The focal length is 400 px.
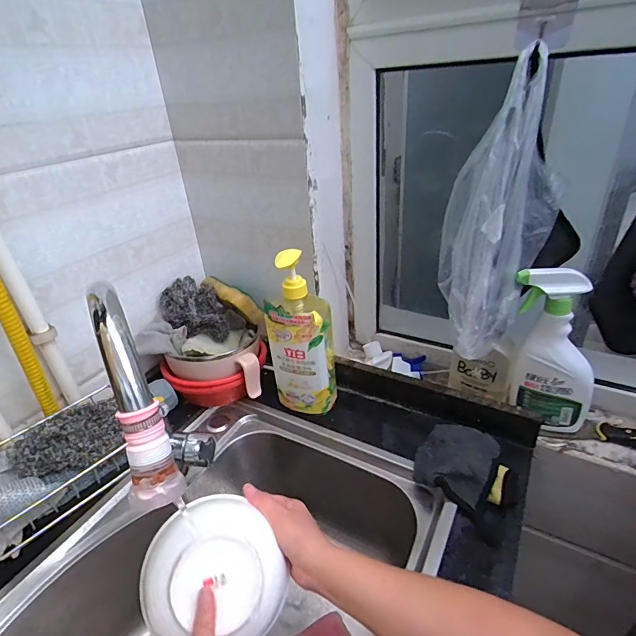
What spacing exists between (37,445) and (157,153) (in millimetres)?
447

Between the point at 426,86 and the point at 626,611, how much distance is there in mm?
1123

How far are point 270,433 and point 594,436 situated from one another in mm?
476

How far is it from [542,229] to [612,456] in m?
0.332

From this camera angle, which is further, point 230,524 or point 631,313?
point 631,313

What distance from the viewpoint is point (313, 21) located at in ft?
1.650

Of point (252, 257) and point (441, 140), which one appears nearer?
point (252, 257)

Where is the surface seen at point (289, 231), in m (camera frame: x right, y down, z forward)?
(-0.044, -0.134, 0.628)

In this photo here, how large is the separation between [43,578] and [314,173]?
62.0 centimetres

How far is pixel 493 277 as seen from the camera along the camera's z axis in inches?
20.45

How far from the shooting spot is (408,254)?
1347 mm

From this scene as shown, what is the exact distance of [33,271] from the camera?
51.7 centimetres

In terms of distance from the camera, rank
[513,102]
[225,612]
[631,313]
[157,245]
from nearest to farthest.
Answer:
[225,612] < [513,102] < [631,313] < [157,245]

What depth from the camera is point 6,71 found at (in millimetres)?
453

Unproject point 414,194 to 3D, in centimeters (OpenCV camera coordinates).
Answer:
(28.7, -37.0, 120.8)

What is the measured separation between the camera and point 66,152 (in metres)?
0.524

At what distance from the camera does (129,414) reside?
287 mm

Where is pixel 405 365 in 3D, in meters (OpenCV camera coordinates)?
(0.158, 0.084, 0.722)

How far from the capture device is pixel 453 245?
54.7 cm

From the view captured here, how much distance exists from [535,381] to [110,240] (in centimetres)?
65.1

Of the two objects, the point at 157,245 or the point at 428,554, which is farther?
the point at 157,245

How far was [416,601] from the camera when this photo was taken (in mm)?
366

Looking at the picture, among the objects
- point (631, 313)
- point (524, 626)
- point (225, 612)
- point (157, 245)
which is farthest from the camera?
point (157, 245)
